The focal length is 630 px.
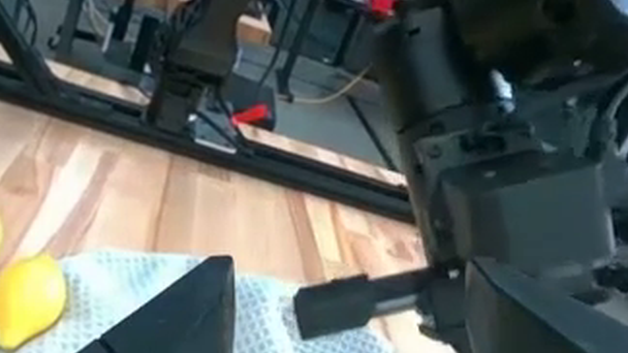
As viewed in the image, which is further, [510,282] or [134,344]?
[510,282]

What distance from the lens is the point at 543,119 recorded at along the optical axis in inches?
9.60

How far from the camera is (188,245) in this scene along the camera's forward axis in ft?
1.875

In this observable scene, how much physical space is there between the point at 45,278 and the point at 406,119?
25.7 centimetres

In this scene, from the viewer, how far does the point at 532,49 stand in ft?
0.772

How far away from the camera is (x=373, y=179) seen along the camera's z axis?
882 mm

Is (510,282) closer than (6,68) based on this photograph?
Yes

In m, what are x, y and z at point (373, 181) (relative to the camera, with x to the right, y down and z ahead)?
(0.081, 0.007, 0.874)

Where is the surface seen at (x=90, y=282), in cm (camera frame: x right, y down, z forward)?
(-15.5, 7.3, 43.6)

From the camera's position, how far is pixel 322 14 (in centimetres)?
432.6

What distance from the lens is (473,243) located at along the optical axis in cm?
24.0

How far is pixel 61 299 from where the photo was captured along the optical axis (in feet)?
1.300

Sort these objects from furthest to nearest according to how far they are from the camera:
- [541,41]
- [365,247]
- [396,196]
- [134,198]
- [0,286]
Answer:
[396,196] → [365,247] → [134,198] → [0,286] → [541,41]

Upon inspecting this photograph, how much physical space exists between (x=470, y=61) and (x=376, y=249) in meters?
0.482

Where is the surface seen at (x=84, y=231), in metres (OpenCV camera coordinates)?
(-0.192, 0.046, 0.526)

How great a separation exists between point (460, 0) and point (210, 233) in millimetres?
401

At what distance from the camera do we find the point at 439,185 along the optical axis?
259 mm

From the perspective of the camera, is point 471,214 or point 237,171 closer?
point 471,214

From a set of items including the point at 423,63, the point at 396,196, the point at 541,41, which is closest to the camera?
the point at 541,41

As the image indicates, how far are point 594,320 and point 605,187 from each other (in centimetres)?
18.2

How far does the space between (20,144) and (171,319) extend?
23.70 inches

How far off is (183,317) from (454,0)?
0.730 ft

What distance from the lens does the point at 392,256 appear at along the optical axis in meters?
0.719
